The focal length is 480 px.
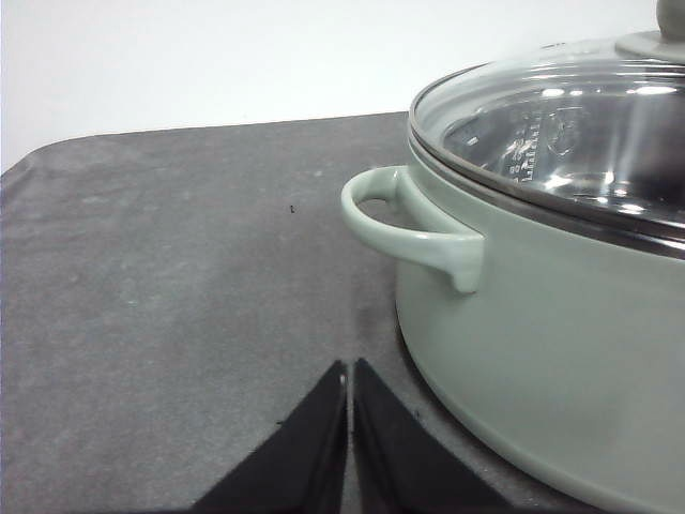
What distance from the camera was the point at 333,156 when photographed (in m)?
0.592

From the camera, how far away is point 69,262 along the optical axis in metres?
0.406

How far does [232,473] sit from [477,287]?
125mm

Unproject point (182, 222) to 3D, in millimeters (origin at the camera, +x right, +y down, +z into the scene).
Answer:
(-164, -32, 460)

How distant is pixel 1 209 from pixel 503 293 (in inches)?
20.87

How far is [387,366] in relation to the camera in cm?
29.3

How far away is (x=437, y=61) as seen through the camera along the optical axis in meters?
0.700

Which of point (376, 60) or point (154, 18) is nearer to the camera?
point (154, 18)

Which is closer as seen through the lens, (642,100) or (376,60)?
(642,100)

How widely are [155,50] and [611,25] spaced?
2.104 ft

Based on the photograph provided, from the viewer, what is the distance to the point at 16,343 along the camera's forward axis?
0.325 meters

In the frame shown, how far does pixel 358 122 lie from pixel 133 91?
1.014ft

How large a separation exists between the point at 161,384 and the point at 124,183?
335 mm

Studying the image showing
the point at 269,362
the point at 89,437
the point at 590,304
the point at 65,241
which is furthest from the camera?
the point at 65,241

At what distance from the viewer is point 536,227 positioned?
0.507 ft

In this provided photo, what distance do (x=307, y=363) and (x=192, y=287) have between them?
12.7 cm

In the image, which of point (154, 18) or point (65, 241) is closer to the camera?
point (65, 241)

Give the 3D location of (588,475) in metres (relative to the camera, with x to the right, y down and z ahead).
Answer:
(0.087, 0.083, 0.183)

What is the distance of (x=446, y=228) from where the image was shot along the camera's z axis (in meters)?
0.182

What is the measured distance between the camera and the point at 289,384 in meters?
0.284

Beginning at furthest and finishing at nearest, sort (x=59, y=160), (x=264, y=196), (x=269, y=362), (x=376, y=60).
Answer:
(x=376, y=60)
(x=59, y=160)
(x=264, y=196)
(x=269, y=362)

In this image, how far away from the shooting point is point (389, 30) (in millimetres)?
669

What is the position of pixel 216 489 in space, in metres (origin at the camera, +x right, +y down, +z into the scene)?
(-0.021, 0.035, 0.073)
